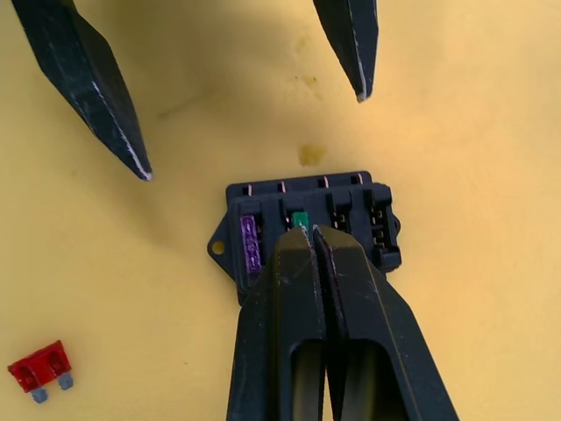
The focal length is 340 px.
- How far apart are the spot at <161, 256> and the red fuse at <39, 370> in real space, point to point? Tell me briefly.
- 2.4 inches
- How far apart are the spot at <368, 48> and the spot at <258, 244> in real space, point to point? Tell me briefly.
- 3.1 inches
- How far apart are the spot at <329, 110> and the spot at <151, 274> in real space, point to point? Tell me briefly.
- 4.3 inches
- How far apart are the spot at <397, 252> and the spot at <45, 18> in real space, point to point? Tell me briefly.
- 5.4 inches
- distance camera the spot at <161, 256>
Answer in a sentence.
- Its depth is about 5.6 inches.
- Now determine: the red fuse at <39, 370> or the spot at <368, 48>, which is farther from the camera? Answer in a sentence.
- I think the red fuse at <39, 370>.
